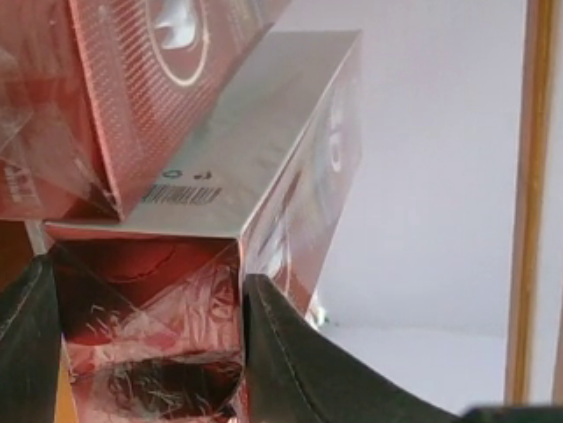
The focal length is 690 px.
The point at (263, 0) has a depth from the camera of 22.2 centimeters.
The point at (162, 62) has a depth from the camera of 14.5 centimeters.
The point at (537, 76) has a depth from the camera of 27.9 centimeters.
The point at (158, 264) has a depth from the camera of 12.8 centimeters.
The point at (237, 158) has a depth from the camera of 15.8 centimeters.
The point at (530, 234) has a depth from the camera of 31.1 centimeters.
